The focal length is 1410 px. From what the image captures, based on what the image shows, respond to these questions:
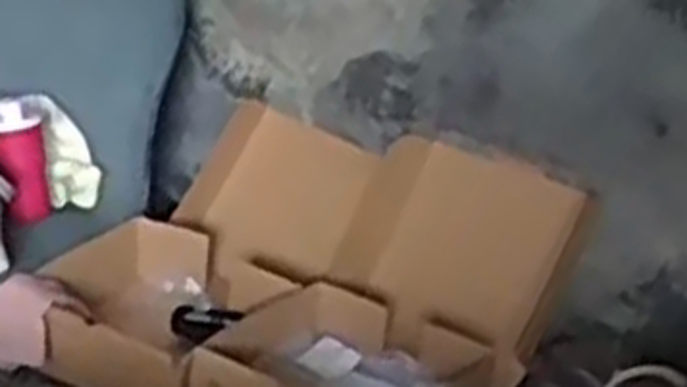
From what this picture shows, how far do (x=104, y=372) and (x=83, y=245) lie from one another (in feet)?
0.920

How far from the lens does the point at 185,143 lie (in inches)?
80.29

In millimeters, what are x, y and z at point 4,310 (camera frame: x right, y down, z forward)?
(-394, 136, 1616)

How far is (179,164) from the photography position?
2044mm

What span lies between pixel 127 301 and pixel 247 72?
384 millimetres

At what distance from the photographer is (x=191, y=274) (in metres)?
1.834

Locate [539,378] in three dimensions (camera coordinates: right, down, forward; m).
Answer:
(0.252, 0.238, 1.819)

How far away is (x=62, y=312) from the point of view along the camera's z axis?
160.3 centimetres

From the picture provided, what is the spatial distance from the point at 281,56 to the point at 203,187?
21.9cm

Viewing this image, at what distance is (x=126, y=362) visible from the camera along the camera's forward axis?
62.45 inches

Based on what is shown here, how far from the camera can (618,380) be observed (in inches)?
67.94

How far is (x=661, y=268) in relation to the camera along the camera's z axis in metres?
1.939

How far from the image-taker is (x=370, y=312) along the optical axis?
1711 mm

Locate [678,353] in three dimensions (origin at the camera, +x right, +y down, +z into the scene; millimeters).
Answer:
(455, 218, 1939)

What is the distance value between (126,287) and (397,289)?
365 mm

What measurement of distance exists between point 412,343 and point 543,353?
0.258 m

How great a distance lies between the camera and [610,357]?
1.886 metres
